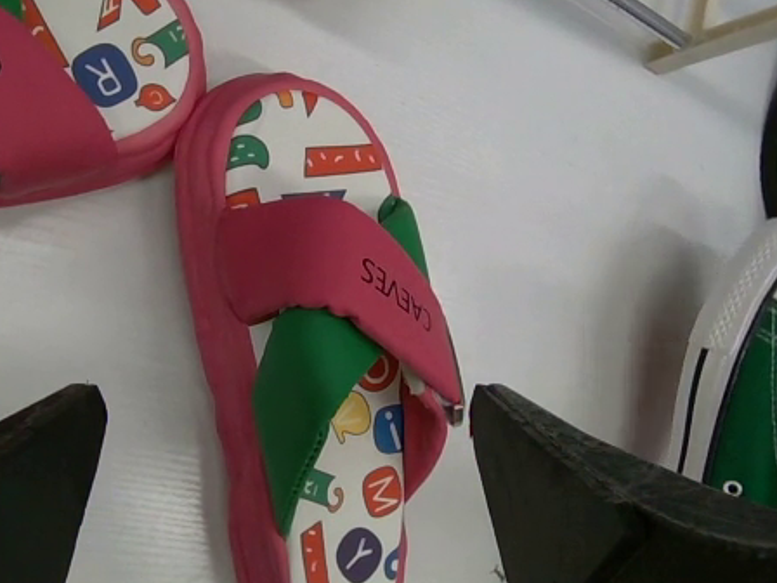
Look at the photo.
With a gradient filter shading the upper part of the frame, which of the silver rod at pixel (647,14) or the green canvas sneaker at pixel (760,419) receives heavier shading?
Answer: The silver rod
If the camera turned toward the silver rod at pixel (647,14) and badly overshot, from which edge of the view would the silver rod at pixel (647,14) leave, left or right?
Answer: Left
